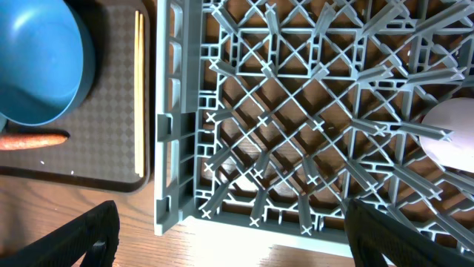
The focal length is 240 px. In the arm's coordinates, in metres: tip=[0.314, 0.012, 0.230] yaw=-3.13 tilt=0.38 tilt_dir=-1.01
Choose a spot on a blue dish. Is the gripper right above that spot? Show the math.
Blue dish: at (47, 48)
Spot straight below the gripper: (271, 140)
Error right in the picture ~ -0.360 m
Error up in the picture ~ 0.136 m
Picture right, in the arm's axes = (cos(yaw), sin(yaw)) = (cos(-3.13), sin(-3.13)) = (-1.000, -0.012)
Picture up, in the arm's axes = (-sin(yaw), cos(yaw)) = (0.012, -1.000)
Move = error right * picture right + error up * picture up = -0.360 * (-1.000, -0.012) + 0.136 * (0.012, -1.000) = (0.362, -0.132) m
New position = tip + move = (0.314, 0.012) + (0.362, -0.132) = (0.676, -0.120) m
Distance to move = sqrt(0.362**2 + (-0.132)**2) = 0.385 m
Lined up (within 0.02 m)? 0.385 >= 0.02, so no
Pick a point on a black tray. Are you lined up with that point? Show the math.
Black tray: at (91, 162)
Spot straight below the gripper: (271, 140)
Error right in the picture ~ -0.298 m
Error up in the picture ~ -0.050 m
Picture right, in the arm's axes = (cos(yaw), sin(yaw)) = (cos(-3.13), sin(-3.13)) = (-1.000, -0.012)
Picture up, in the arm's axes = (-sin(yaw), cos(yaw)) = (0.012, -1.000)
Move = error right * picture right + error up * picture up = -0.298 * (-1.000, -0.012) + (-0.050) * (0.012, -1.000) = (0.297, 0.054) m
New position = tip + move = (0.314, 0.012) + (0.297, 0.054) = (0.611, 0.066) m
Distance to move = sqrt(0.297**2 + 0.054**2) = 0.302 m
Lined up (within 0.02 m)? 0.302 >= 0.02, so no
